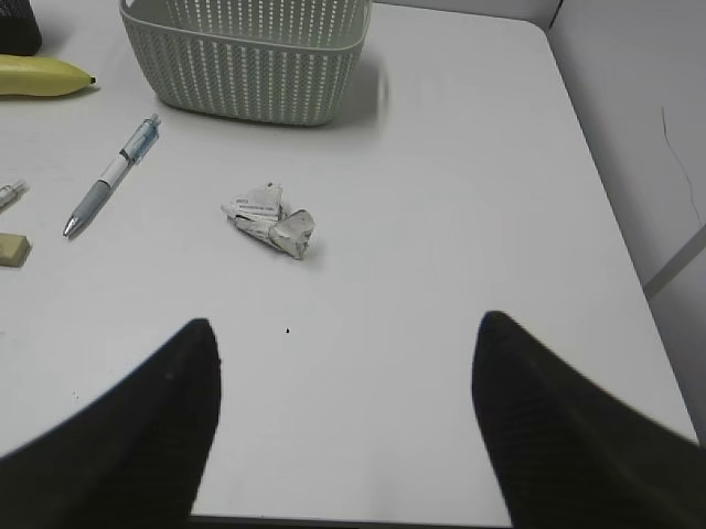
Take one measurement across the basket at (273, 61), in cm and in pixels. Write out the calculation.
Physical size ≈ 18.7 cm
Edges: (138, 62), (356, 62)
Size in pixels = 356 - 138 = 218 px
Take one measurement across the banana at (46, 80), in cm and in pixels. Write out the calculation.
Physical size ≈ 3.3 cm
Edges: (46, 95), (47, 57)
Size in pixels = √((47 - 46)² + (95 - 57)²) = 38 px
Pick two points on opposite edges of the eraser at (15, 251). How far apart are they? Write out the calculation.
Physical size ≈ 2.3 cm
Edges: (15, 235), (15, 267)
Size in pixels = 267 - 235 = 32 px
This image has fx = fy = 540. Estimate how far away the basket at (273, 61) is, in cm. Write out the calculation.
Distance = focal length × physical size / size in pixels = 540 × 18.7 / 218 = 46.3 cm
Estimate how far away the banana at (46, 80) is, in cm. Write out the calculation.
Distance = focal length × physical size / size in pixels = 540 × 3.3 / 38 = 46.9 cm
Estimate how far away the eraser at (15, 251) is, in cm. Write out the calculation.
Distance = focal length × physical size / size in pixels = 540 × 2.3 / 32 = 38.8 cm
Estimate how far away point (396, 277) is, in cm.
41.7
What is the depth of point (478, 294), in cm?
41.6
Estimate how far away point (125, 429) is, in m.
0.077
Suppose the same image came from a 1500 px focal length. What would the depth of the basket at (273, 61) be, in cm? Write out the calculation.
Distance = focal length × physical size / size in pixels = 1500 × 18.7 / 218 = 128.7 cm
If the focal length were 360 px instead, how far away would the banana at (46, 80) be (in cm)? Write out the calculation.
Distance = focal length × physical size / size in pixels = 360 × 3.3 / 38 = 31.3 cm
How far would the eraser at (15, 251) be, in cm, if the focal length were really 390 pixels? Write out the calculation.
Distance = focal length × physical size / size in pixels = 390 × 2.3 / 32 = 28.0 cm
